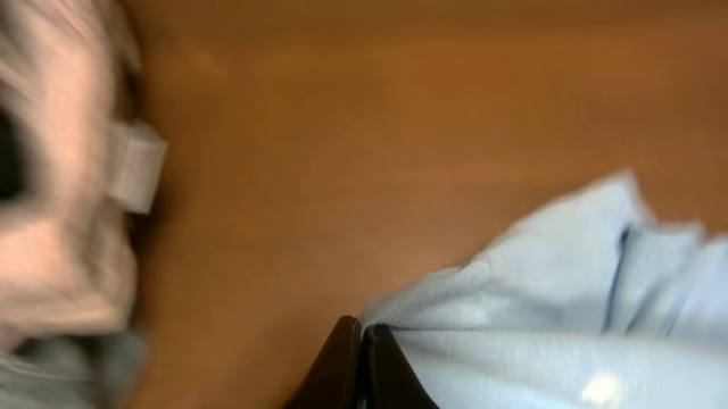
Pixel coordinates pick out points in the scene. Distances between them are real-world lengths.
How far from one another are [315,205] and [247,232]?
0.043 m

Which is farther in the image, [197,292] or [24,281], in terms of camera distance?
[197,292]

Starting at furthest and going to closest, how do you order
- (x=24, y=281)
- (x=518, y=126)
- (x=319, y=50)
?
(x=319, y=50), (x=518, y=126), (x=24, y=281)

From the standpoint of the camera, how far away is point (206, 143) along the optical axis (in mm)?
243

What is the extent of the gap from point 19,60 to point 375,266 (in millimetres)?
189

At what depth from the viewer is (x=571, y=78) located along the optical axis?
26.9 centimetres

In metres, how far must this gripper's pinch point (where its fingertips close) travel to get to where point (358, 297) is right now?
0.104

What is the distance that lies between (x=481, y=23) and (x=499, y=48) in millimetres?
30

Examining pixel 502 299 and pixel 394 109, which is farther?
pixel 394 109

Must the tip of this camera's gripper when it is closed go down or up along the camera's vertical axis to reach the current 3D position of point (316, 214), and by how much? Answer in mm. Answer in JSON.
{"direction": "up", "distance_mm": 29}

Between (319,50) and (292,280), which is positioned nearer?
(292,280)

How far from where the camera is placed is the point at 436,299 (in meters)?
0.193

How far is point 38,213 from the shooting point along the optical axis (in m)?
0.135

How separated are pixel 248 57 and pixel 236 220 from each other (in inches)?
5.34

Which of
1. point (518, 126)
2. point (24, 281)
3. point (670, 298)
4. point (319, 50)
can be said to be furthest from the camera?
point (319, 50)

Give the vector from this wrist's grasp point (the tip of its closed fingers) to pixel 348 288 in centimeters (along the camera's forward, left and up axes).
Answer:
(10.5, 0.8, -1.1)

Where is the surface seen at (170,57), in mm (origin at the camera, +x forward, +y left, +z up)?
(279, 148, 113)

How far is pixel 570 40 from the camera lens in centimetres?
28.7

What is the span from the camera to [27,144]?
0.145 meters

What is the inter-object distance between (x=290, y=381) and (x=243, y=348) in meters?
0.029

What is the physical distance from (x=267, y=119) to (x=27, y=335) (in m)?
0.168

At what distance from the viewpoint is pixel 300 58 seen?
0.277 metres

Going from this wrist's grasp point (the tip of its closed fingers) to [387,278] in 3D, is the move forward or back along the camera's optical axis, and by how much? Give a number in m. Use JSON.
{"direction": "forward", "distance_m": 0.108}

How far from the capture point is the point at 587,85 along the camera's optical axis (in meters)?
0.266

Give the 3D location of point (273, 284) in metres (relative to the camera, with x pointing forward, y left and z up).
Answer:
(0.201, 0.050, -0.043)

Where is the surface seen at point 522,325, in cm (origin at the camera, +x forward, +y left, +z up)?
(19.0, -8.2, -6.2)

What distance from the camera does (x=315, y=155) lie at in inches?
9.41
